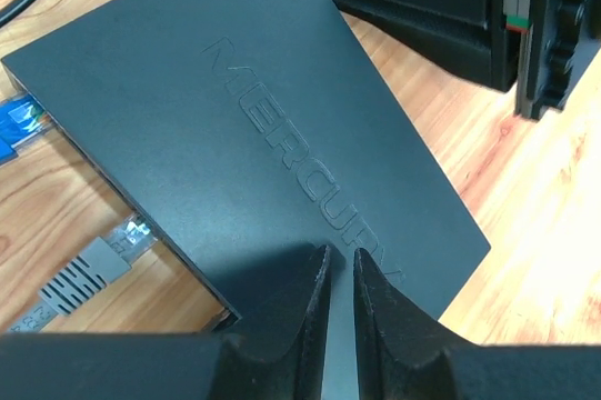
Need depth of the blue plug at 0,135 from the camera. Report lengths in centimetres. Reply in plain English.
Roughly 11.7 cm from the viewpoint.
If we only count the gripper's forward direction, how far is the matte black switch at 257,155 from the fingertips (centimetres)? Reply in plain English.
I'd say 2.1 cm.
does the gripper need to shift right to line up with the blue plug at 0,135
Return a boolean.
False
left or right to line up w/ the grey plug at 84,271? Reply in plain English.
I'm going with left.
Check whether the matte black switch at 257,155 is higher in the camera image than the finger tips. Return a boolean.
True.
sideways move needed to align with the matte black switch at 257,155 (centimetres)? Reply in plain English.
Something like 2.7 cm to the left.
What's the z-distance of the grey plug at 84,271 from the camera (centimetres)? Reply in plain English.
The grey plug at 84,271 sits about 12.3 cm away.
